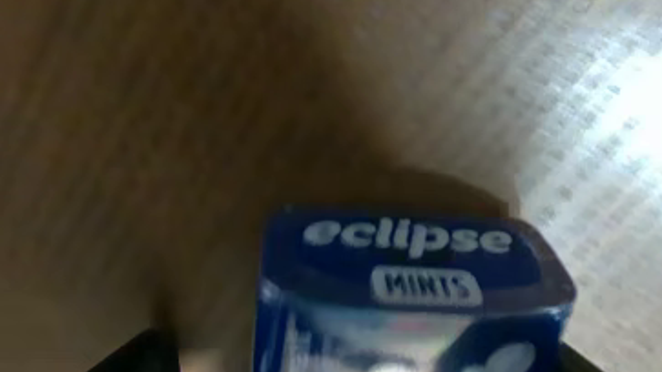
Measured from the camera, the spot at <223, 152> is 85 mm away.
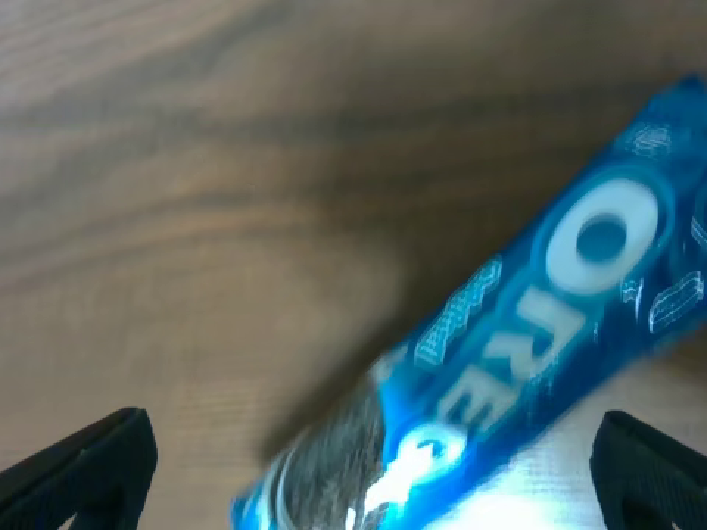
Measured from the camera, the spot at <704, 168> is 107 mm away.
